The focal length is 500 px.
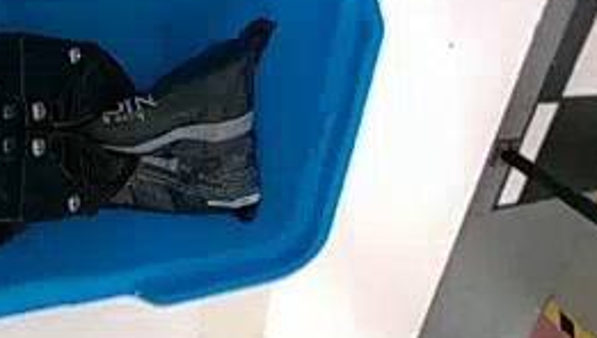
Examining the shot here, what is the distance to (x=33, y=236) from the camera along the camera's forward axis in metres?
0.194

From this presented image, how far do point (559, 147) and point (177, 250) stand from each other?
1889 millimetres

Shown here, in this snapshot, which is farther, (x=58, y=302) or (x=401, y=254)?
(x=401, y=254)

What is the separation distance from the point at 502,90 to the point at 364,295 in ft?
0.603

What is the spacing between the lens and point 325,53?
0.184 m

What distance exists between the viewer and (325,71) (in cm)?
18.6

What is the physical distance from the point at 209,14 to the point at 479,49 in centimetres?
17.4

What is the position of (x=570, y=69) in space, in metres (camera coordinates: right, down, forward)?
(0.888, -0.326, 1.599)

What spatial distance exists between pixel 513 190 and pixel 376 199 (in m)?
1.661

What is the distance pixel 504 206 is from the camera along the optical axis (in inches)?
73.10

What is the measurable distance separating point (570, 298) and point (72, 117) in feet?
8.644

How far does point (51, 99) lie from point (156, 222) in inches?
3.32

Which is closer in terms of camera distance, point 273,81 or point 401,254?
point 273,81

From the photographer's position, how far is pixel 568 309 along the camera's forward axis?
2.355 m

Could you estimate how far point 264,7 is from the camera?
207 millimetres

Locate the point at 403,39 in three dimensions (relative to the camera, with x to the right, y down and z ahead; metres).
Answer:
(0.059, -0.073, 0.273)

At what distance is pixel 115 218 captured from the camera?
0.211 m

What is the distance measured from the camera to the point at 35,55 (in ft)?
0.445

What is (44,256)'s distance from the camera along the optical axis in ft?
0.619

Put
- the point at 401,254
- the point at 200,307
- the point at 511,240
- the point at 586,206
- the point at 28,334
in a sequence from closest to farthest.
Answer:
the point at 28,334 → the point at 200,307 → the point at 401,254 → the point at 586,206 → the point at 511,240

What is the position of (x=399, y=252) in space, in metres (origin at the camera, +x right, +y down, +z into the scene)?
(0.076, 0.062, 0.381)

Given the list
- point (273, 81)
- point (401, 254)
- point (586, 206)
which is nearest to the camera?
point (273, 81)

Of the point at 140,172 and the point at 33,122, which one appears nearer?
the point at 33,122
